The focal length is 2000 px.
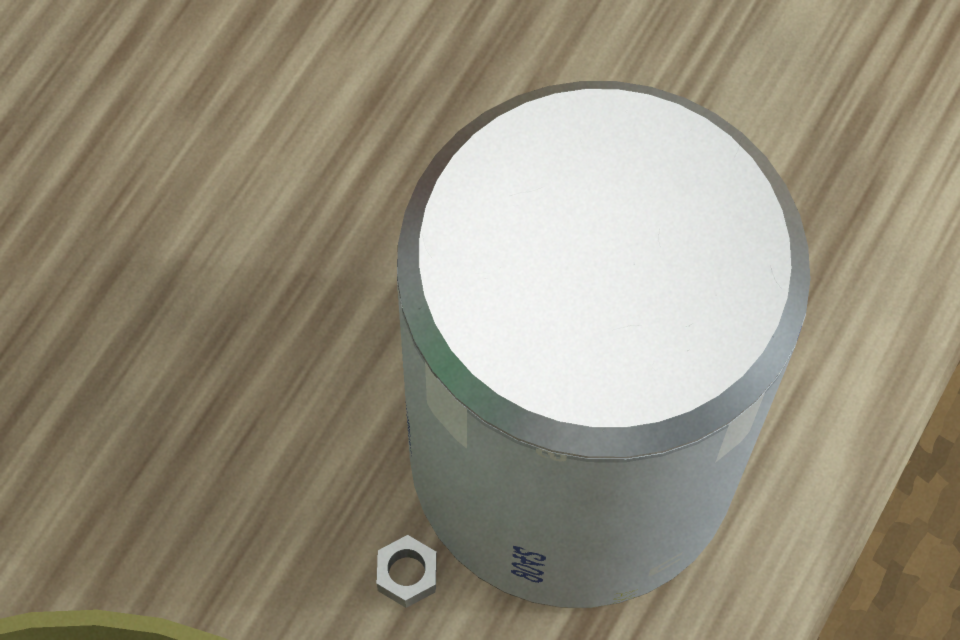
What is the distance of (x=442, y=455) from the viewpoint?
386mm

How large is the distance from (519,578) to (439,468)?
41 millimetres

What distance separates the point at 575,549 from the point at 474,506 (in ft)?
0.071

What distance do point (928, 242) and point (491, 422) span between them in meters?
0.172

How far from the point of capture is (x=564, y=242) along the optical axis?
35.5 cm

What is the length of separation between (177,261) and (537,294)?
0.484ft

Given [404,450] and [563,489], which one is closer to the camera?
[563,489]

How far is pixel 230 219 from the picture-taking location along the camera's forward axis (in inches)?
18.82

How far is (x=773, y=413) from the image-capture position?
1.509 feet

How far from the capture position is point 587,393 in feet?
1.128

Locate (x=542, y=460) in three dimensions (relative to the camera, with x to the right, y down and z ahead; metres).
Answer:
(0.011, 0.025, 0.350)

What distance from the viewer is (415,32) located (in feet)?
1.635

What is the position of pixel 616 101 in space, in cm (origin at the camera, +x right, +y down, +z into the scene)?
(2.5, -4.0, 36.6)

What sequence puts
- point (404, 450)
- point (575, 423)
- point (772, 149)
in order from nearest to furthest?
point (575, 423), point (404, 450), point (772, 149)

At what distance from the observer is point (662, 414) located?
0.343 m

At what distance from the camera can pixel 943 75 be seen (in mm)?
495

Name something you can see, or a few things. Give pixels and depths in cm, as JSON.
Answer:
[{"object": "can", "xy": [592, 335], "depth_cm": 34.8}]

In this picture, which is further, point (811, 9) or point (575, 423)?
point (811, 9)
